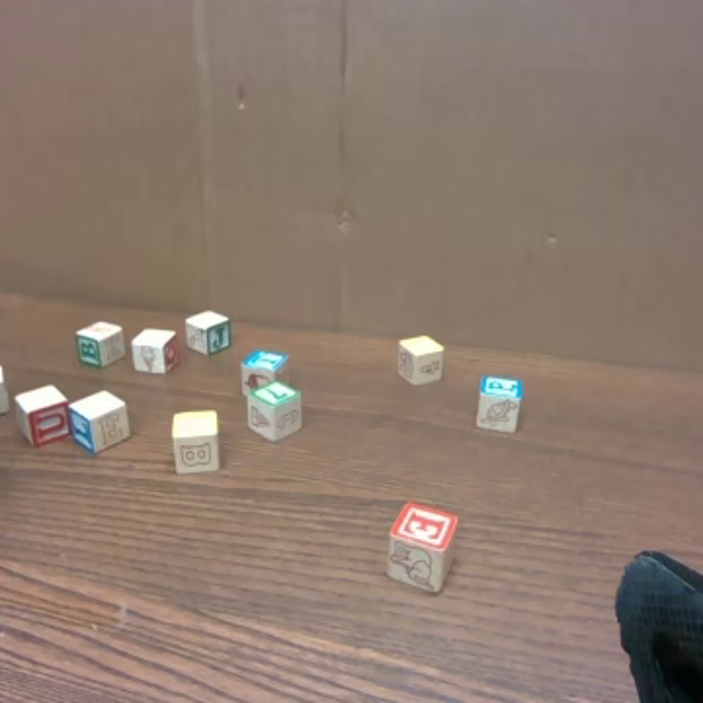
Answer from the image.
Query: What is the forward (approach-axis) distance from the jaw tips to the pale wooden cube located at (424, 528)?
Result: ~194 millimetres.
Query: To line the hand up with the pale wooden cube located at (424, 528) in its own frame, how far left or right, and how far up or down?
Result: 56 millimetres right, 154 millimetres down.
